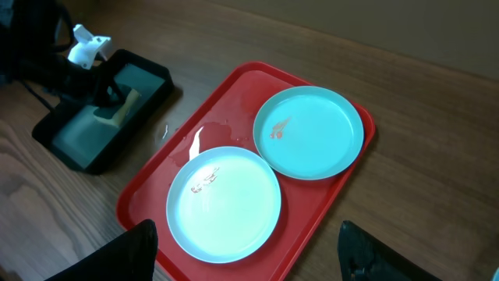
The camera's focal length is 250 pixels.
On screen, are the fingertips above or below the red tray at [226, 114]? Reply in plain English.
In the photo, the fingertips are below the red tray at [226, 114].
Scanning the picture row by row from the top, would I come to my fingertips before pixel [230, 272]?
Yes.
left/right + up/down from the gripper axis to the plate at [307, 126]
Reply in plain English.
The sideways and vertical offset from the gripper's axis to the plate at [307, 126] is 10.6 cm to the right and 9.6 cm down.
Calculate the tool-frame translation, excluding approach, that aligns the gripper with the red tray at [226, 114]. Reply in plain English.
Move 4.4 cm to the left and 9.1 cm down.
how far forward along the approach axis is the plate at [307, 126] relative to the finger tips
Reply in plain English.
Roughly 35.3 cm ahead of the tips.
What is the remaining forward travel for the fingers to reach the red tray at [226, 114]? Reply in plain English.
Close to 40.2 cm.
